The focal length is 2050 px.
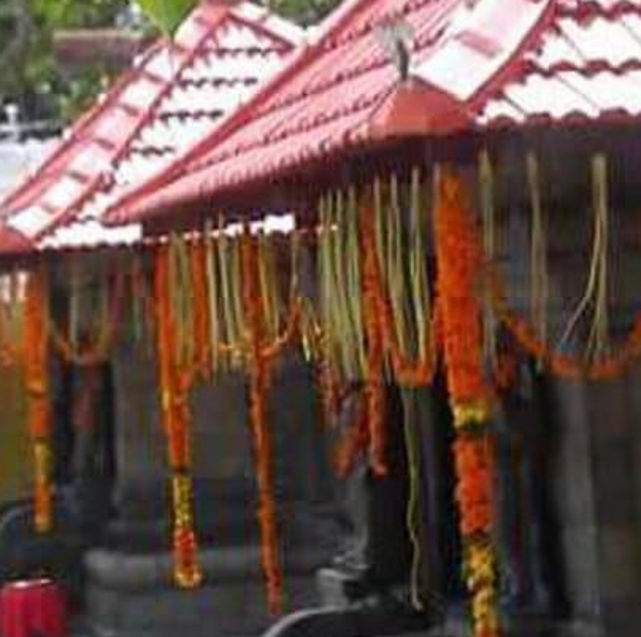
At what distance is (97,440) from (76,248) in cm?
198

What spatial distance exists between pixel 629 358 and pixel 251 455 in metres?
5.68

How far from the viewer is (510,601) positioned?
5.23 meters

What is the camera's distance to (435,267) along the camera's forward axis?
17.0 ft

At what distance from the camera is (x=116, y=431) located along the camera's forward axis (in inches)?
407

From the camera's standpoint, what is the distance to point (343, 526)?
1026 centimetres

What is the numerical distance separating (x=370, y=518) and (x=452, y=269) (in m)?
2.33

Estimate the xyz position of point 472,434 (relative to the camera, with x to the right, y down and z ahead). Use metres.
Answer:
(0.33, 0.25, 4.47)

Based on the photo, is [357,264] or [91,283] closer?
[357,264]

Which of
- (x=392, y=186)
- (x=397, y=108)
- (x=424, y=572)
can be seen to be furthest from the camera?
(x=424, y=572)

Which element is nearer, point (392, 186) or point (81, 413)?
point (392, 186)

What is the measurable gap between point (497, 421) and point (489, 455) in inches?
8.7

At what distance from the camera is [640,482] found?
4.88m

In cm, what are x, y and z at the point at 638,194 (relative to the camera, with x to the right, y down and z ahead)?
(73, -28, 469)

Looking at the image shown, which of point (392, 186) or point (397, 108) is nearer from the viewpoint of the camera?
point (397, 108)

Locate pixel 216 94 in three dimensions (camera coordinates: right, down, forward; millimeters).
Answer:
(-494, -1063, 9746)

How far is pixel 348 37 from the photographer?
574 centimetres

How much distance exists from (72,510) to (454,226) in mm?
6923

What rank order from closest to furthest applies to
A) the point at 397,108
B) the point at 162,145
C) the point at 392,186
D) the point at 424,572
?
the point at 397,108, the point at 392,186, the point at 424,572, the point at 162,145

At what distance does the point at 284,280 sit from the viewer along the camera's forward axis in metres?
7.54

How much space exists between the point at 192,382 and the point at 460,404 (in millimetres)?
4729

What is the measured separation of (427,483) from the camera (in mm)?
6092

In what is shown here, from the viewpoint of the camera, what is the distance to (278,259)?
24.0ft
